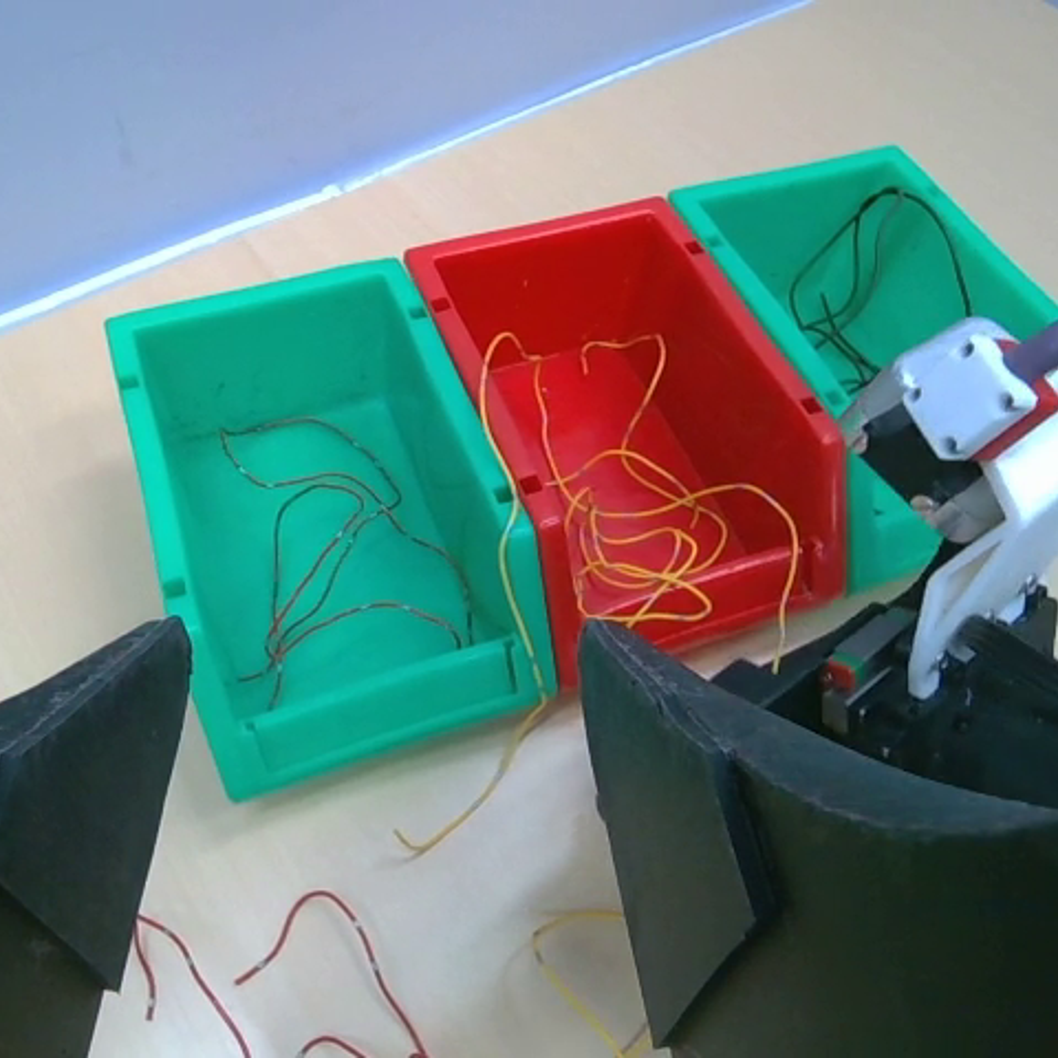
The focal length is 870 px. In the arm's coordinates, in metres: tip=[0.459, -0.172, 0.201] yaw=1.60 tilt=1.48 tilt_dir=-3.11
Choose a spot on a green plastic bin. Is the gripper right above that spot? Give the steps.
Green plastic bin: at (338, 347)
Going straight down, the gripper lands at: (401, 880)
Offset right in the picture ~ -0.028 m
Offset up in the picture ~ 0.211 m
Picture right, in the arm's axes = (cos(yaw), sin(yaw)) = (cos(1.60), sin(1.60)) = (-0.029, 1.000)
Picture up, in the arm's axes = (-sin(yaw), cos(yaw)) = (-1.000, -0.029)
Move = offset right * picture right + offset up * picture up = -0.028 * (-0.029, 1.000) + 0.211 * (-1.000, -0.029) = (-0.210, -0.034) m
New position = tip + move = (0.459, -0.172) + (-0.210, -0.034) = (0.249, -0.206) m
Distance to move = sqrt((-0.210)**2 + (-0.034)**2) = 0.213 m
Lined up (within 0.02 m)? 0.213 >= 0.02, so no
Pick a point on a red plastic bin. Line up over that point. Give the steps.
Red plastic bin: at (618, 274)
Going straight down, the gripper lands at: (401, 880)
Offset right in the picture ~ 0.094 m
Offset up in the picture ~ 0.233 m
Picture right, in the arm's axes = (cos(yaw), sin(yaw)) = (cos(1.60), sin(1.60)) = (-0.029, 1.000)
Picture up, in the arm's axes = (-sin(yaw), cos(yaw)) = (-1.000, -0.029)
Move = offset right * picture right + offset up * picture up = 0.094 * (-0.029, 1.000) + 0.233 * (-1.000, -0.029) = (-0.236, 0.087) m
New position = tip + move = (0.459, -0.172) + (-0.236, 0.087) = (0.223, -0.085) m
Distance to move = sqrt((-0.236)**2 + 0.087**2) = 0.252 m
Already lined up (within 0.02 m)? 0.252 >= 0.02, so no
